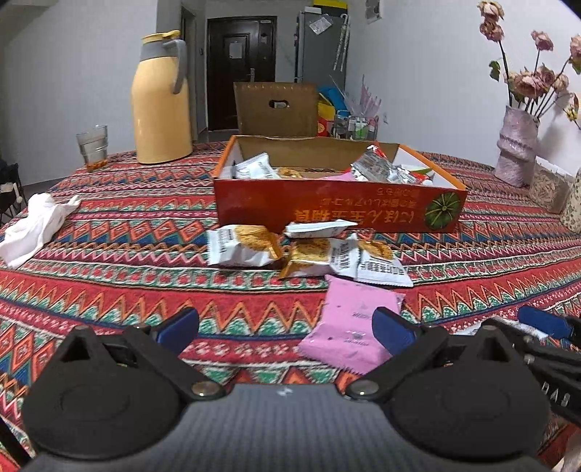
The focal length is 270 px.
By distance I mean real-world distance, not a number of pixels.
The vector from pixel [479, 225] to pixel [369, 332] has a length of 33 centimeters.
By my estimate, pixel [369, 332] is 18 centimeters from the camera.
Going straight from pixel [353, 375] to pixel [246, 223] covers 20 centimeters.
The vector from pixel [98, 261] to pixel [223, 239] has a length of 16 centimeters.
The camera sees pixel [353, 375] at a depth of 17 centimeters.
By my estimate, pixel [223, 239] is 25 centimeters from the camera.
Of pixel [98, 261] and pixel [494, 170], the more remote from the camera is pixel [494, 170].
